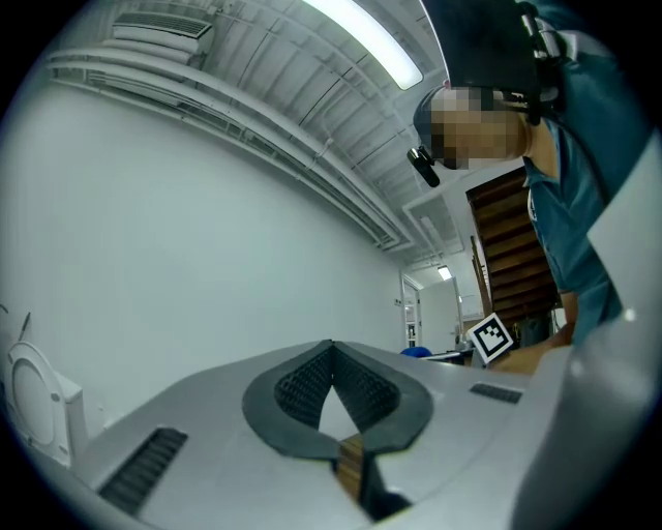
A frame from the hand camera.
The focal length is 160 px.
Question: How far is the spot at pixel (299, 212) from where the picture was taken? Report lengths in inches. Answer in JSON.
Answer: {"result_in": 56.1}

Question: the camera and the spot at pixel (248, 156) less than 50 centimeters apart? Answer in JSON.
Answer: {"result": false}

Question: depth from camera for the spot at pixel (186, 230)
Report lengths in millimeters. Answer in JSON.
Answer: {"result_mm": 745}

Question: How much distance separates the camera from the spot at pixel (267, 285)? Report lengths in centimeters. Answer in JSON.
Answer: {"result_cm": 103.4}

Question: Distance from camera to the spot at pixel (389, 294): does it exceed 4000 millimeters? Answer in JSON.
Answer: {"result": false}

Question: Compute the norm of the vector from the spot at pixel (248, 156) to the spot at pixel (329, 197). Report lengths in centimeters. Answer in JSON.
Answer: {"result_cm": 87.2}

